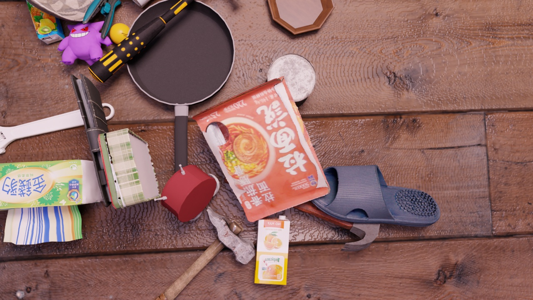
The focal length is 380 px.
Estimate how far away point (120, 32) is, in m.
0.71
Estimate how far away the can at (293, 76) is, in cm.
72.0
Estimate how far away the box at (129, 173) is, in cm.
63.6
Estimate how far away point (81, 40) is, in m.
0.69
